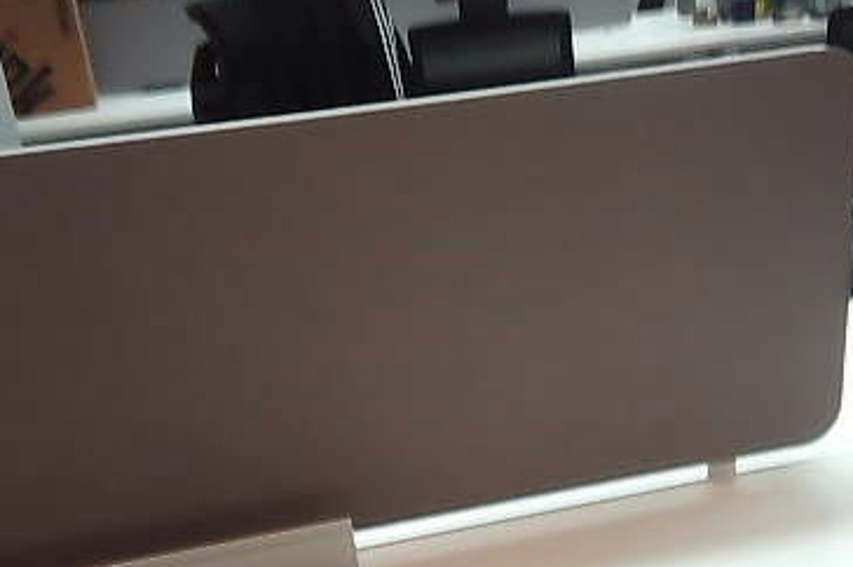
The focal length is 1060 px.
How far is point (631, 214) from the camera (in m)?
0.76
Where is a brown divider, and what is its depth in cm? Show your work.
Location: (251, 326)
Endpoints: (234, 126), (287, 523)
Size in the image = √((287 − 234)² + (523 − 126)²) = 401 px
Actual size ≈ 29.6 cm
Depth = focal length × actual size / size in the image = 1060 × 29.6 / 401 = 78.2 cm
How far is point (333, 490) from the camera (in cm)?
80.2
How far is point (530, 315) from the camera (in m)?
0.78
